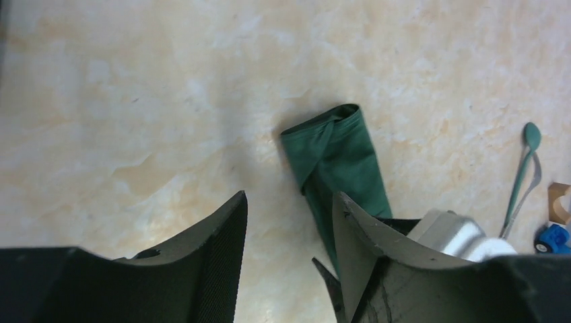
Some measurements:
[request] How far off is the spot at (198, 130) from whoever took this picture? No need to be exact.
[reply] Roughly 234 mm
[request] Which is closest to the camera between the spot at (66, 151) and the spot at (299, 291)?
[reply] The spot at (66, 151)
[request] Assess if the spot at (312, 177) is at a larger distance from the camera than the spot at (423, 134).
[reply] Nope
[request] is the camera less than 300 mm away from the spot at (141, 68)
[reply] Yep
